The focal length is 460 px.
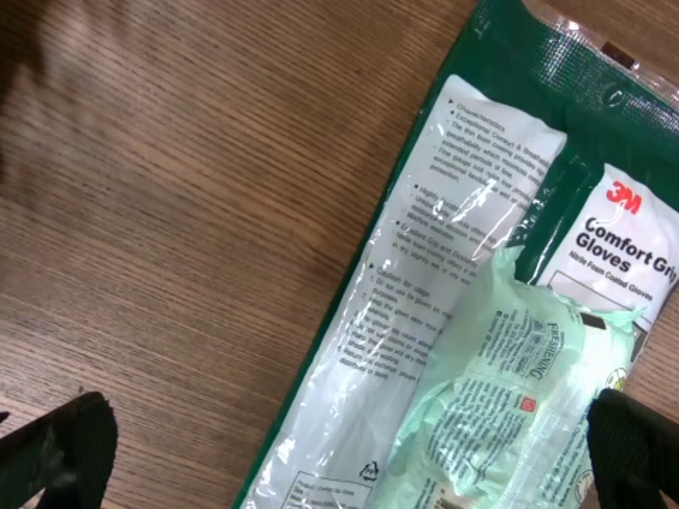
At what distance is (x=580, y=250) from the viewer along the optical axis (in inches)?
7.09

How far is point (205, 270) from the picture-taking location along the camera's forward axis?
0.178m

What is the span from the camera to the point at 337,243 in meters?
0.182

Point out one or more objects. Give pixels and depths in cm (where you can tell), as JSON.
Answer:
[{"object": "pack", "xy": [468, 212], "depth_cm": 17.9}, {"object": "crumpled pale green clear packet", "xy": [522, 382]}]

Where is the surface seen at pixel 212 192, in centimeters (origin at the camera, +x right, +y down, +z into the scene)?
(-4.8, -2.3, 17.6)

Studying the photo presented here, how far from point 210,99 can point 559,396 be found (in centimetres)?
16.3

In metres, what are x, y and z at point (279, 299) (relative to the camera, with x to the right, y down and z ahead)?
(-0.023, 0.017, 0.181)

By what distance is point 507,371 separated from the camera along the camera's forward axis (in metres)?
0.149

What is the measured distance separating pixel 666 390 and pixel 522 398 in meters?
0.105

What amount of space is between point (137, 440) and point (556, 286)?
17.6 centimetres

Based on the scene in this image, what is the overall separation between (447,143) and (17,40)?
0.159 metres

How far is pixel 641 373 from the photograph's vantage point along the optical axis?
7.92 inches

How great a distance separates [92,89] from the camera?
0.168 m

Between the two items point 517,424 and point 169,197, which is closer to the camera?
point 517,424

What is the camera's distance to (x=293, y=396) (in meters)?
0.184

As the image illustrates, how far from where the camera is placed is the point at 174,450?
183 mm

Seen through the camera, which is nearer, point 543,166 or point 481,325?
point 481,325
